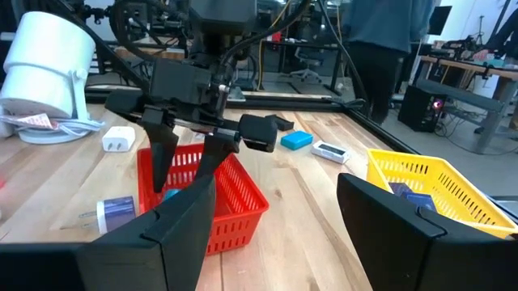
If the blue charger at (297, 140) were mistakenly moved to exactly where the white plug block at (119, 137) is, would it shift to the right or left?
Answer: left
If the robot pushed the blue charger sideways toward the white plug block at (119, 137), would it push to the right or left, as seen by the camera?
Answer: left
